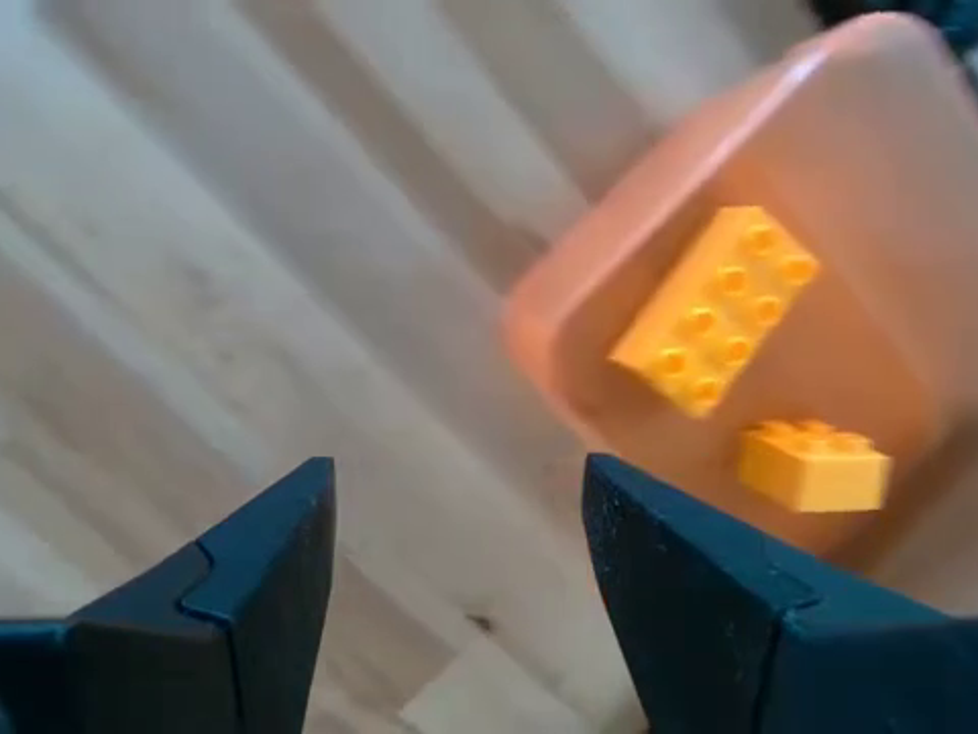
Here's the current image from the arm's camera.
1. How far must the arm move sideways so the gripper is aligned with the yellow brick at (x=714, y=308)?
8.8 cm to the right.
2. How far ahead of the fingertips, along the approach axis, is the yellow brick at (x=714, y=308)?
About 10.8 cm.
